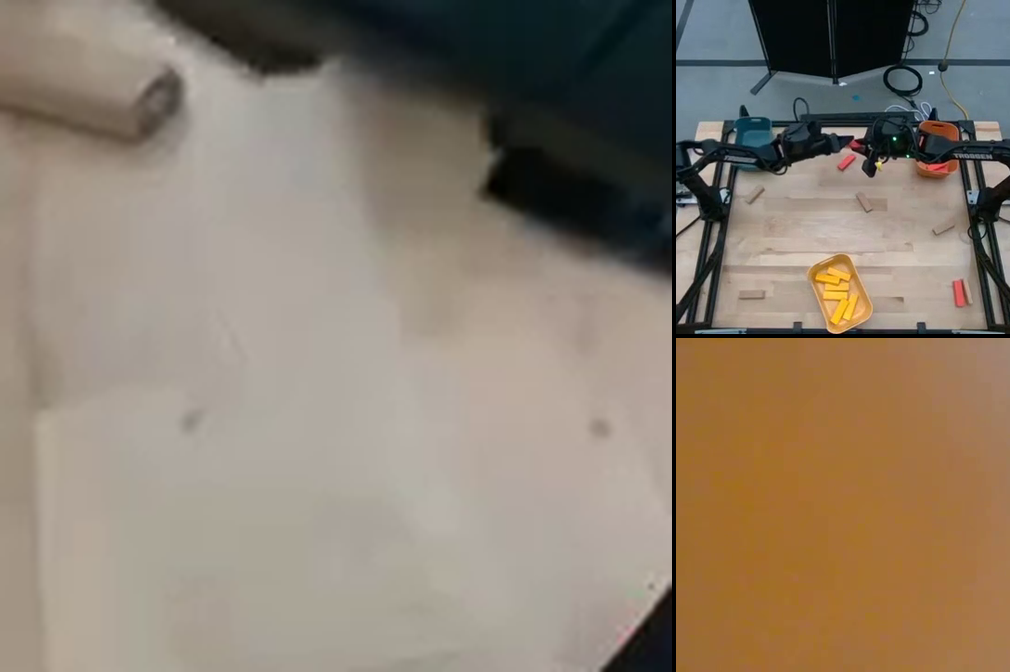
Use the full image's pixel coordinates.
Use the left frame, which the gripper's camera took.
What distance is the spot at (145, 550) from the camera at? Give it in centimeters. Digits only.
36.1
What's the distance to the spot at (61, 476) from the camera position? Give it in centimeters. Digits only.
38.1
So how far away from us is the spot at (485, 310) in this picture? Give it in centimeters. Digits only.
39.5
I'm trying to tell which is farther from the camera, the spot at (623, 38) or the spot at (140, 623).
spot at (140, 623)
Determine whether the spot at (25, 76) is positioned at a distance of less than 73 cm from the camera. (yes/no)
yes
